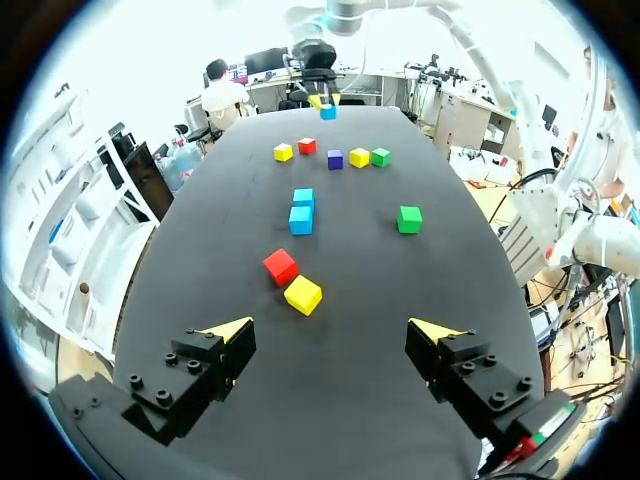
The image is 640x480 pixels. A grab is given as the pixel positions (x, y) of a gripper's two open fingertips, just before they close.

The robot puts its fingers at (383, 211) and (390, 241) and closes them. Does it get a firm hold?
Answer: No

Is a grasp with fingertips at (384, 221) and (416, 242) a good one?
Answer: No

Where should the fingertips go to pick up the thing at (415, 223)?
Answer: [[390, 224], [423, 225]]

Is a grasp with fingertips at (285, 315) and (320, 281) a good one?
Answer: Yes

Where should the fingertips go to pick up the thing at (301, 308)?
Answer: [[293, 319], [314, 280]]

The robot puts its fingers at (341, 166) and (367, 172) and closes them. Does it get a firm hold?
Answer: No

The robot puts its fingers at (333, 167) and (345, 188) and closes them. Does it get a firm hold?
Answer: No

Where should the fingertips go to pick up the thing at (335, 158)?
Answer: [[323, 163], [346, 162]]

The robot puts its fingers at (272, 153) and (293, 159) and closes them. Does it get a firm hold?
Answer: Yes

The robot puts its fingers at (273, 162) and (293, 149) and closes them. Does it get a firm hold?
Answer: Yes

